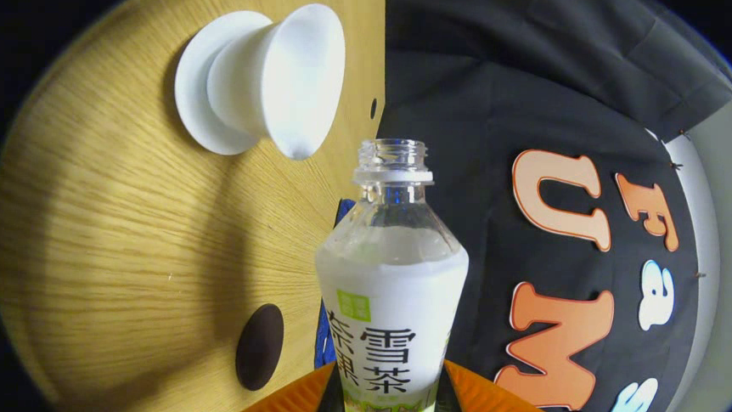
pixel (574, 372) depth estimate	34.9 cm.
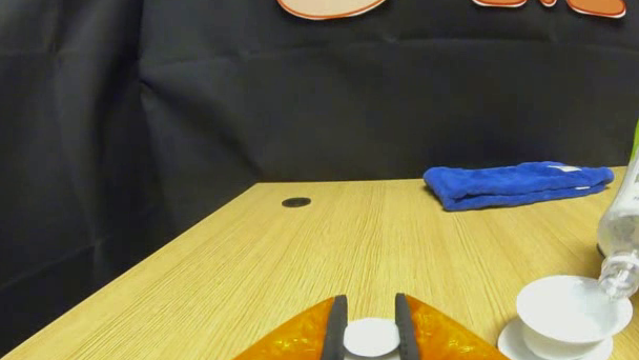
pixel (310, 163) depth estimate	72.3 cm.
